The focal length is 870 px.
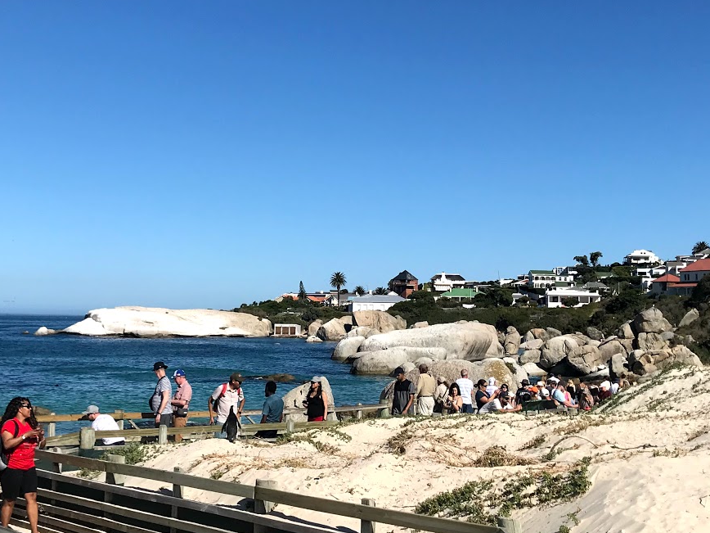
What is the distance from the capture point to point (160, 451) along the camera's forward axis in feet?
50.2

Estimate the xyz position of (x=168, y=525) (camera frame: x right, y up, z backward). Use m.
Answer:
(-2.28, -3.15, -10.71)

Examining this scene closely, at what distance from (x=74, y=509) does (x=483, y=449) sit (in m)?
7.01

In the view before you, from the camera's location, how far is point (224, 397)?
1726 cm

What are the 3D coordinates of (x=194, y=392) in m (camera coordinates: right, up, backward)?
(-9.28, -7.24, -50.19)

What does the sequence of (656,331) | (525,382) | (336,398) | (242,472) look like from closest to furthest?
(242,472), (525,382), (336,398), (656,331)

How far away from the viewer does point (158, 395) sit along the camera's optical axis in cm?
1780

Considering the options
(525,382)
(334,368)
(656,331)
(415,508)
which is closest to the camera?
(415,508)

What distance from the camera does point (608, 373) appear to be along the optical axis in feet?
134

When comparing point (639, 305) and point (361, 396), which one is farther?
point (639, 305)

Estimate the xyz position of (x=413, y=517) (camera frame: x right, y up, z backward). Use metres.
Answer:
(0.53, -2.29, -8.11)

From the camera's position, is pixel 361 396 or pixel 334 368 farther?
pixel 334 368

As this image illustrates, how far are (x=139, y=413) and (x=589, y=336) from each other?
53.6 meters

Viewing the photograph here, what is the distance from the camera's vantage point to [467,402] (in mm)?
23506

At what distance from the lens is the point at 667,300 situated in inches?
2770

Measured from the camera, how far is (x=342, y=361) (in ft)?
253

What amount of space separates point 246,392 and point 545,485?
43.4 meters

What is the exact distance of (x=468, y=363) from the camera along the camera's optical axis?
39729 millimetres

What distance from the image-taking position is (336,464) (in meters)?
13.9

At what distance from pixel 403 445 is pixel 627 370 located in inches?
1150

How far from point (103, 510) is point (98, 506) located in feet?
0.40

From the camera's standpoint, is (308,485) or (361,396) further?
(361,396)

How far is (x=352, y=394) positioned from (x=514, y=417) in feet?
98.2
